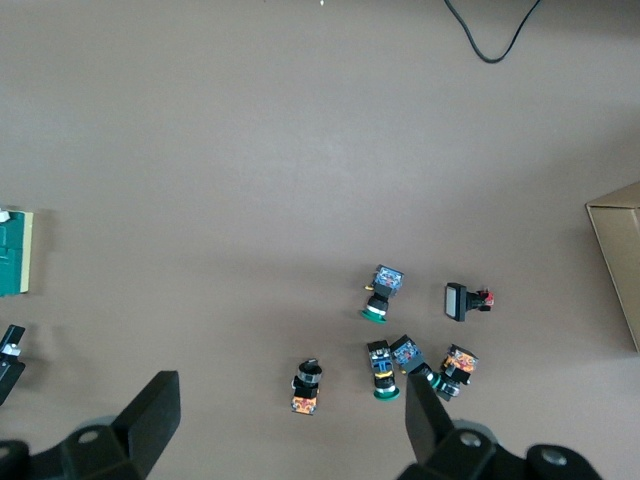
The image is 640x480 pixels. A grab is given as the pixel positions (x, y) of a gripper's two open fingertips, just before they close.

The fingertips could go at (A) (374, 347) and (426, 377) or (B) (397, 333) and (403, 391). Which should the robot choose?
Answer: B

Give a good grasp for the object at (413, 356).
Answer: [[368, 376], [425, 353]]

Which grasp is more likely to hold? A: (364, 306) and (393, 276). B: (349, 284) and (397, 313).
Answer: B

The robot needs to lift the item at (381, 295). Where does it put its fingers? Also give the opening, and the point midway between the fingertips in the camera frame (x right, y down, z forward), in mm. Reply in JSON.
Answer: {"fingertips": [[359, 284], [398, 298]], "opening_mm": 60, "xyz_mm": [81, 72, 559]}

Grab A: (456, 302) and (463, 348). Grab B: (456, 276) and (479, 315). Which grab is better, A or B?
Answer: B

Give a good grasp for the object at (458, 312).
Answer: [[459, 275], [466, 321]]

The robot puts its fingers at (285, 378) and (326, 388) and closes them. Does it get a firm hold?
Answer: Yes

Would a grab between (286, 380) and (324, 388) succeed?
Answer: Yes

